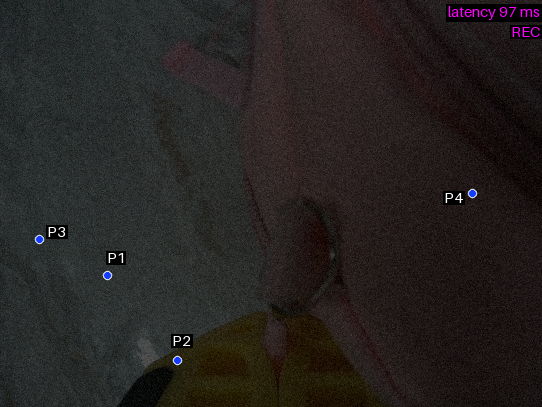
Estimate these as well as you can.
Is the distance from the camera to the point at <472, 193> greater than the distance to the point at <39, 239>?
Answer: No.
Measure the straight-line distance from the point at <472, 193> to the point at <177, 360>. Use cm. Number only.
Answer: 6.5
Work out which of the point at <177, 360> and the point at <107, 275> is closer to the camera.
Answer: point at <177, 360>
